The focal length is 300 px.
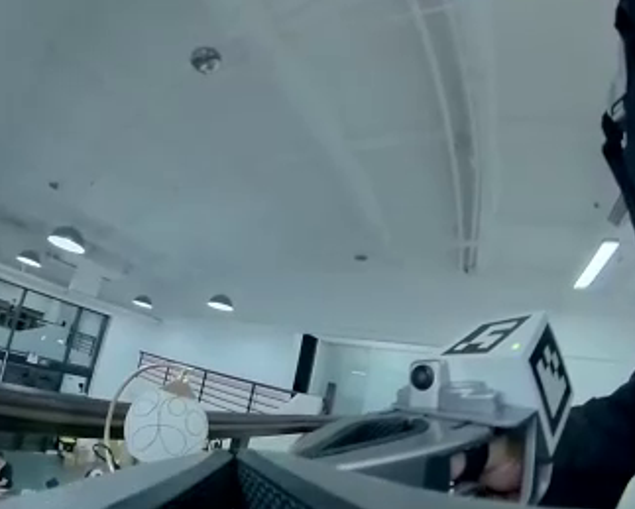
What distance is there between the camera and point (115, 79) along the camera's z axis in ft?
8.20

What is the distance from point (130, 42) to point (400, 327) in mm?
5645

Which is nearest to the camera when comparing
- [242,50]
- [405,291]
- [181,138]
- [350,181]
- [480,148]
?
[242,50]

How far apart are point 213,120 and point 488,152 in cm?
282.1

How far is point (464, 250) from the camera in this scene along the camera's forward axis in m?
4.63

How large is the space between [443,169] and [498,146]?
759 mm

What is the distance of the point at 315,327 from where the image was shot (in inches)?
236.75

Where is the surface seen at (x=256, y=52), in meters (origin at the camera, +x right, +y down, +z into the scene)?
(-0.438, -1.783, 2.400)

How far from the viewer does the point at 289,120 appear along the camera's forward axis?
122.25 inches

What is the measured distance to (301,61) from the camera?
2.49m

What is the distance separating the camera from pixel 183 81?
262.8 cm

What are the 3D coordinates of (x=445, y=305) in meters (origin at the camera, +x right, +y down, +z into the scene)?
(2.301, 0.848, 5.312)

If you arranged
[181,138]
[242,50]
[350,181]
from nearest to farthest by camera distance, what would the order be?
[242,50] → [181,138] → [350,181]

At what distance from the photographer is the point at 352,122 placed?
3.08 m

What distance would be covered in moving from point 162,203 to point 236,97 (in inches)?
101.45

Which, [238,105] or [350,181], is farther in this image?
[350,181]

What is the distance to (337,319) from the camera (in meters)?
5.91

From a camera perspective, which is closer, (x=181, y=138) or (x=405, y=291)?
(x=181, y=138)

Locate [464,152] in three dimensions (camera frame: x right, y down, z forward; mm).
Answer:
(1497, -1043, 3012)

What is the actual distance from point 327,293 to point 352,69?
424.6 cm

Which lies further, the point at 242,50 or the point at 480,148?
the point at 480,148

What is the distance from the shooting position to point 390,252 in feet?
17.87

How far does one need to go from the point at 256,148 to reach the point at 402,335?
4.04 meters
